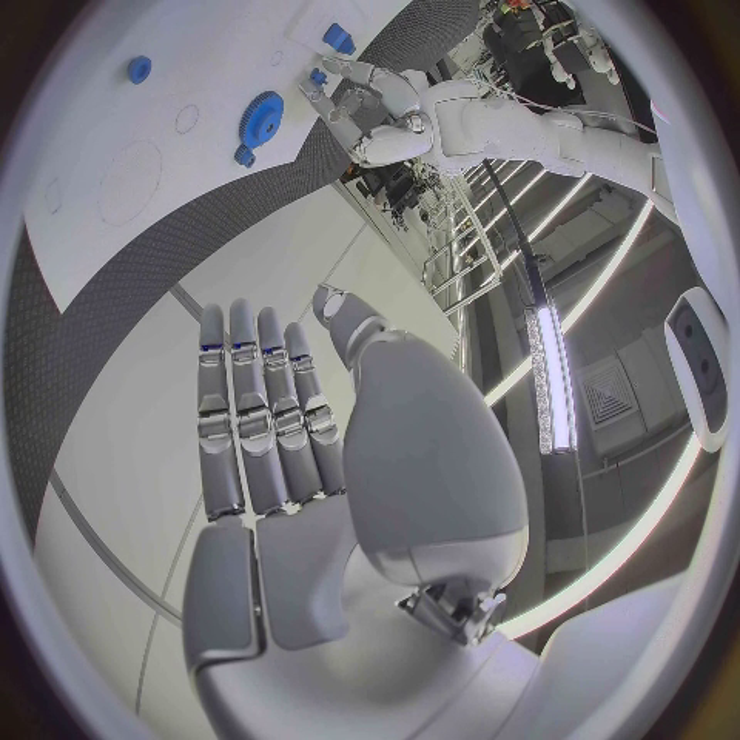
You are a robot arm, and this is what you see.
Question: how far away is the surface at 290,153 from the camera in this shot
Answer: approximately 26.1 centimetres

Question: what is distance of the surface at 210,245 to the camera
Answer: approximately 25.2 centimetres

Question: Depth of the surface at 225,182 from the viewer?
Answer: approximately 18.5 centimetres

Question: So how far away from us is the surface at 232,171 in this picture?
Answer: approximately 18.0 centimetres

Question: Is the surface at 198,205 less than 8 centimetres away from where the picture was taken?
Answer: no

